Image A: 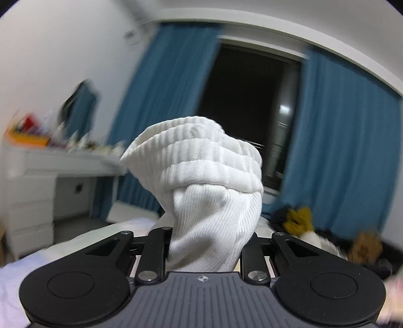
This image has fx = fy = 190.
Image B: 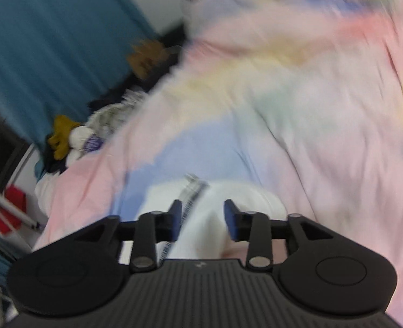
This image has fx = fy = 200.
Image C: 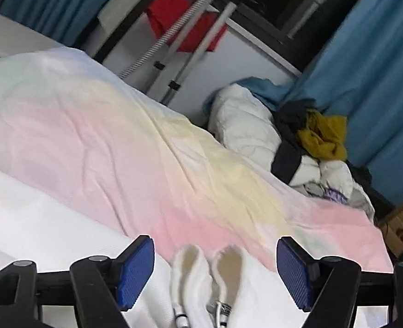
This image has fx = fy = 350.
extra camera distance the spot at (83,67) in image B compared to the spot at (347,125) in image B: 1.02 m
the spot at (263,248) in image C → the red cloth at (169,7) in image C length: 1.20 m
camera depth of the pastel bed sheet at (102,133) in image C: 0.49 m
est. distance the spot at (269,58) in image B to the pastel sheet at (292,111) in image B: 0.20 m
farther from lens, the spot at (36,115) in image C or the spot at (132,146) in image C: the spot at (132,146) in image C
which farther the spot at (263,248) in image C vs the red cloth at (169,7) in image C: the red cloth at (169,7) in image C
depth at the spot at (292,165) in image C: 1.25 m
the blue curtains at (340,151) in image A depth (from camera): 1.42 m
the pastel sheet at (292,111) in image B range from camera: 0.26 m
